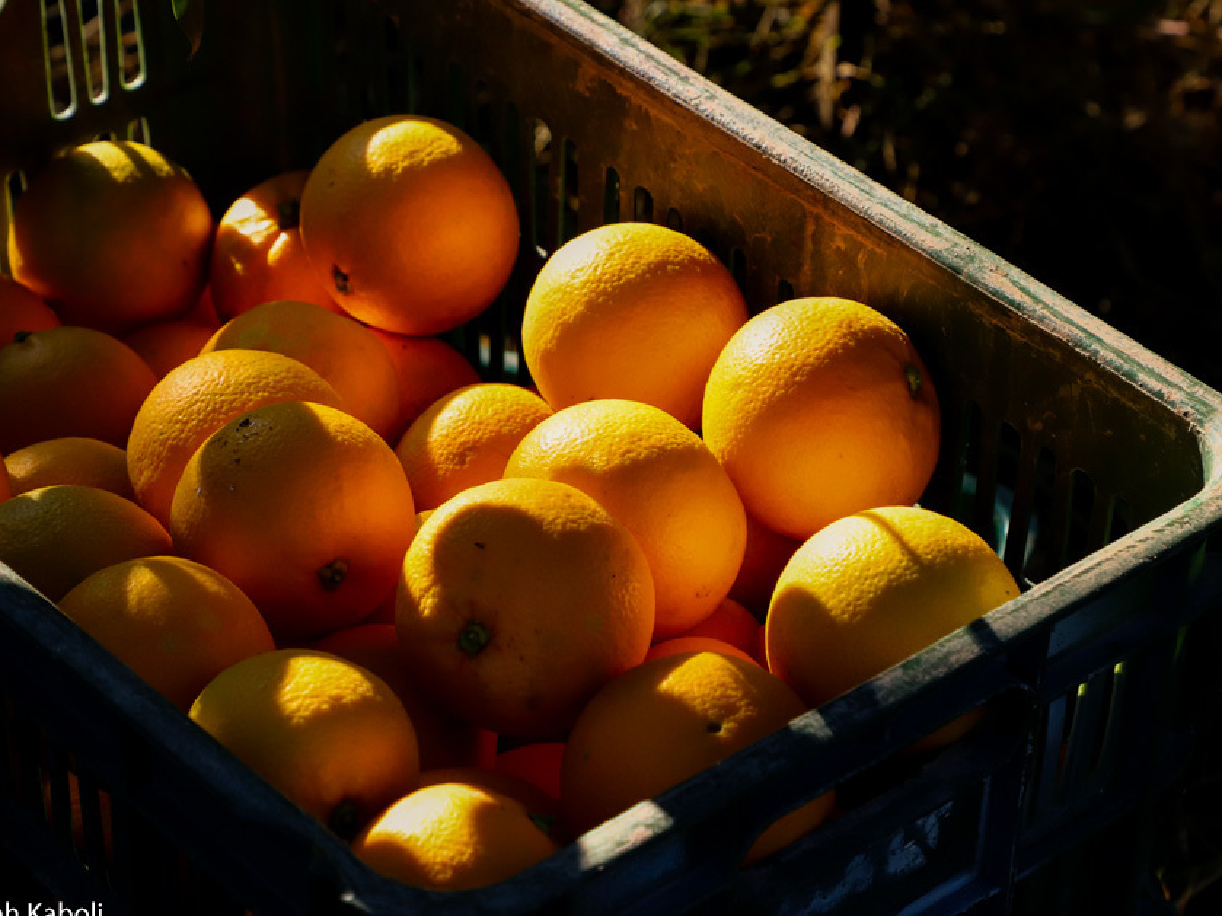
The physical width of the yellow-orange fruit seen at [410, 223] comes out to 80 millimetres.
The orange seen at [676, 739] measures 70 millimetres across.
